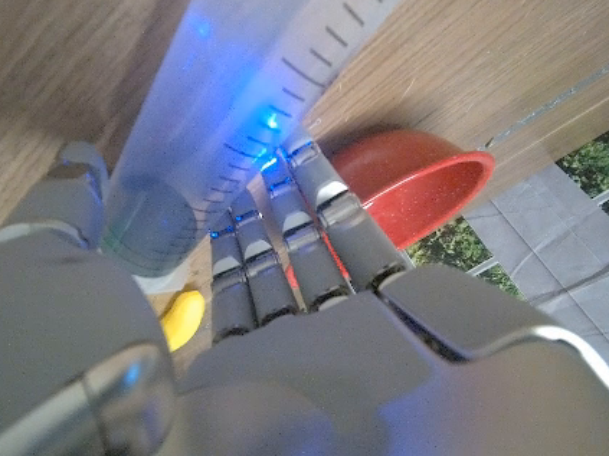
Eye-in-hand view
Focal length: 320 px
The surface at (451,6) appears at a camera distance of 170 millimeters.
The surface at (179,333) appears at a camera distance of 321 millimeters.
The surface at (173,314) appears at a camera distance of 315 millimeters.
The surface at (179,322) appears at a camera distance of 315 millimeters.
